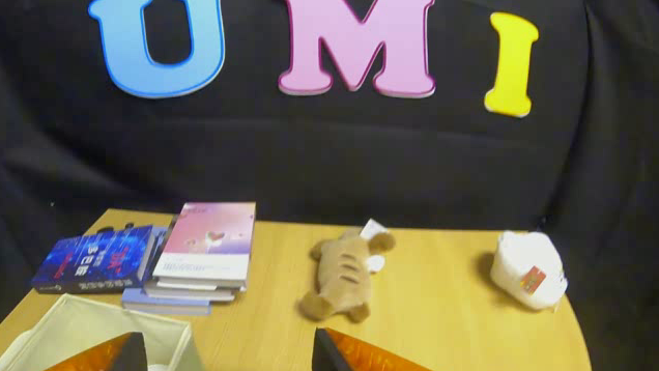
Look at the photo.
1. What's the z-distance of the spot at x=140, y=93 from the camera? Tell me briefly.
The depth is 69.0 cm.
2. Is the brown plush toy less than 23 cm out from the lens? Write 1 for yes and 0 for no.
0
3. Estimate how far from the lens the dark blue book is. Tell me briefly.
Depth: 54.1 cm.
